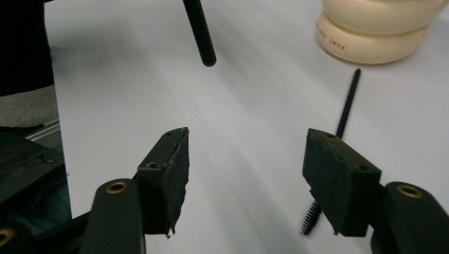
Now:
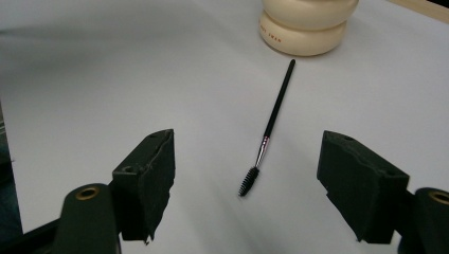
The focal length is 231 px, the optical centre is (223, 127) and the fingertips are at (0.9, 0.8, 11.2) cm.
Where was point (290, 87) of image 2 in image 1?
[355, 98]
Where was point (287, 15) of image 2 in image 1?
[353, 17]
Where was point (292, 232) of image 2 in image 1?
out of view
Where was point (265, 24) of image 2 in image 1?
[325, 29]
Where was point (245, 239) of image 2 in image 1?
out of view
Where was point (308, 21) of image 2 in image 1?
[379, 25]
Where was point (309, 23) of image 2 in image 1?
[380, 27]
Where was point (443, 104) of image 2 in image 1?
out of view
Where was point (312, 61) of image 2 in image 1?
[383, 71]
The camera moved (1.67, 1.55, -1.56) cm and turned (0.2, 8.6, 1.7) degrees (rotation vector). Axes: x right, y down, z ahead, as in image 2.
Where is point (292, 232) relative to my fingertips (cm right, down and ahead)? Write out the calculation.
In image 1: out of view, so can't triangulate
Depth ~ 15.5 cm
Right of the camera = (x - centre x) * depth / focal length = (292 - 223) * 15.5 / 231 = 4.6 cm
Down from the camera = (y - centre y) * depth / focal length = (232 - 127) * 15.5 / 231 = 7.0 cm
Offset = (right, down, depth) - fingertips = (4.6, 7.0, 15.5) - (0.9, 0.8, 11.2) = (3.7, 6.2, 4.3) cm
If I closed now, would that point be between the fingertips? no
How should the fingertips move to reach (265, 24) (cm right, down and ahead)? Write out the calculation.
In image 1: (325, 29)
Lens distortion: small
Corrected for the turn = (325, 29) rotated by (-0.2, -8.6, -1.7) degrees = (283, 33)
Disparity in x = 283 - 265 = 18 px
Pixels from centre = 283 - 223 = 60 px
Depth = (focal length * move right - pixels from centre * move ahead) / disparity = (231 * 1.67 - 60 * (-1.56)) / 18 = (385.77 - (-93.6)) / 18 = 479.37 / 18 = 26.6 cm
Right of the camera = (x - centre x) * depth / focal length = (265 - 223) * 26.6 / 231 = 4.8 cm
Down from the camera = (y - centre y) * depth / focal length = (24 - 127) * 26.6 / 231 = -11.9 cm
Offset = (right, down, depth) - fingertips = (4.8, -11.9, 26.6) - (0.9, 0.8, 11.2) = (3.9, -12.7, 15.4) cm
If I closed now, would that point be between the fingertips? no
